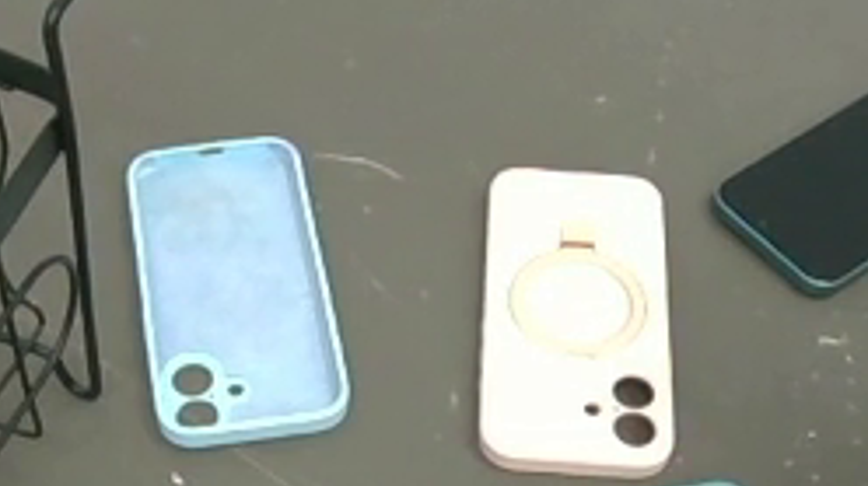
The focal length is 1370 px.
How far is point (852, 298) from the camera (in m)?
0.58
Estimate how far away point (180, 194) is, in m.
0.60
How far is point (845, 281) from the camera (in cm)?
58.2
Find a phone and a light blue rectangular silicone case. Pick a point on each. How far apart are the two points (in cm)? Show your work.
Phone: at (841, 197), depth ≈ 60.6 cm
Light blue rectangular silicone case: at (232, 277), depth ≈ 57.5 cm
Difference across the image ≈ 26.9 cm
Depth difference = 60.6 - 57.5 = 3.1 cm
Straight-line distance = √(difference across the image² + depth difference²) = √(26.9² + 3.1²) = 27.1 cm
